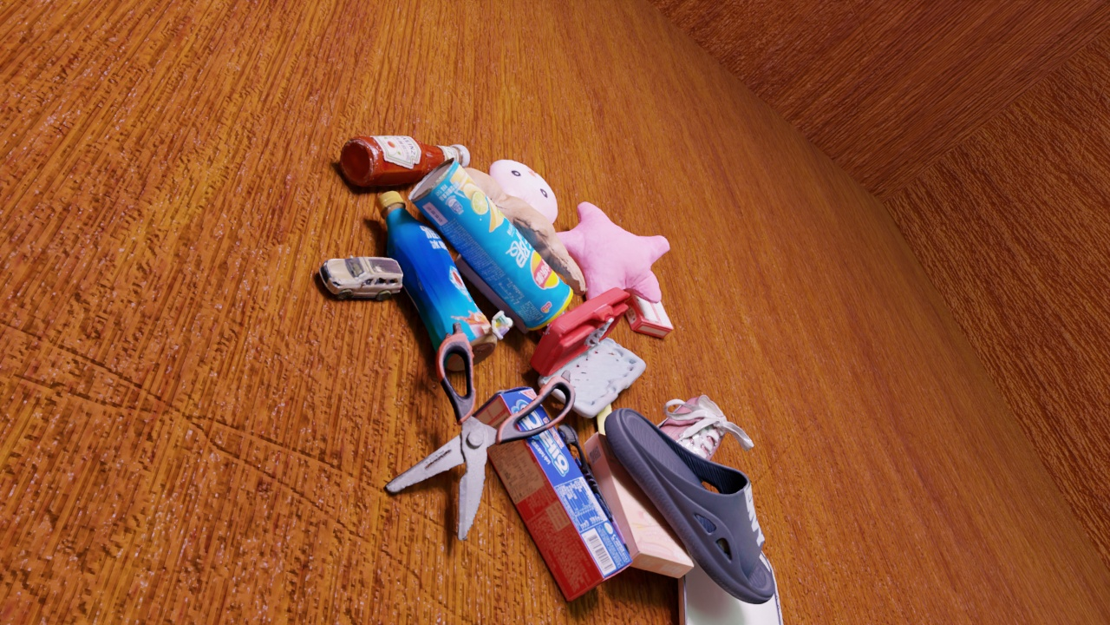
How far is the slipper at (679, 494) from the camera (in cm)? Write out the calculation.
Opposite edges: (620, 409), (765, 602)
Real size across the line of sight ≈ 26.1 cm
Size in pixels = sqrt((765 - 620)^2 + (602 - 409)^2) = 241 px
Focal length ≈ 800 px
Distance from the camera = focal length * real size / size in pixels = 800 * 26.1 / 241 = 86.6 cm
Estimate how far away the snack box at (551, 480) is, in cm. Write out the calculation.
Opposite edges: (496, 392), (600, 583)
Real size across the line of sight ≈ 21.6 cm
Size in pixels = sqrt((600 - 496)^2 + (583 - 392)^2) = 217 px
Distance from the camera = focal length * real size / size in pixels = 800 * 21.6 / 217 = 79.6 cm
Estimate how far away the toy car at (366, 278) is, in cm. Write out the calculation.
Opposite edges: (319, 275), (403, 275)
Real size across the line of sight ≈ 8.7 cm
Size in pixels = 403 - 319 = 84 px
Distance from the camera = focal length * real size / size in pixels = 800 * 8.7 / 84 = 82.9 cm
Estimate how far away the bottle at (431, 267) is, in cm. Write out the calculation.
Opposite edges: (380, 194), (478, 363)
Real size across the line of sight ≈ 21.4 cm
Size in pixels = sqrt((478 - 380)^2 + (363 - 194)^2) = 195 px
Distance from the camera = focal length * real size / size in pixels = 800 * 21.4 / 195 = 87.8 cm
